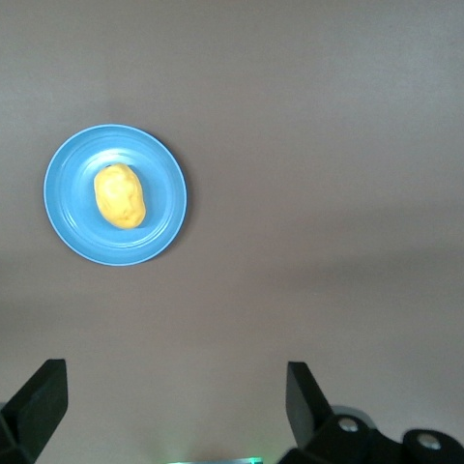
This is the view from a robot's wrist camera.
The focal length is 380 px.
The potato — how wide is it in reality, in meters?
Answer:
Around 0.063 meters
